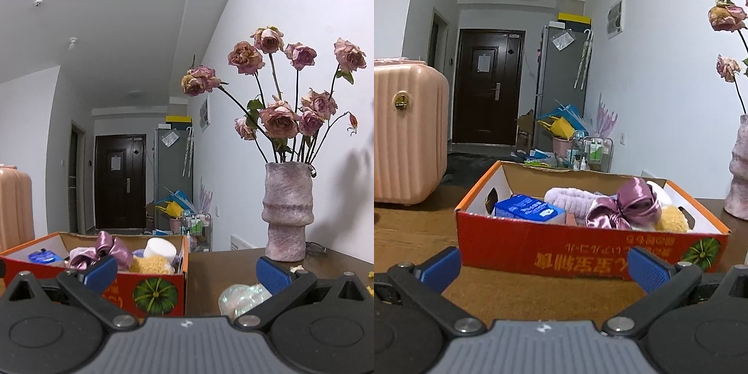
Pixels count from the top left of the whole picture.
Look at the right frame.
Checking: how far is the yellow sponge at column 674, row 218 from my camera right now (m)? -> roughly 0.341 metres
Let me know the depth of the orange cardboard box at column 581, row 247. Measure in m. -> roughly 0.269 metres
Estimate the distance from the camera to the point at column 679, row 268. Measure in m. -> roughly 0.098 metres
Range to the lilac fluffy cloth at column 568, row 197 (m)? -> roughly 0.375 metres
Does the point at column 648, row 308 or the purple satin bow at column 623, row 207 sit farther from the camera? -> the purple satin bow at column 623, row 207
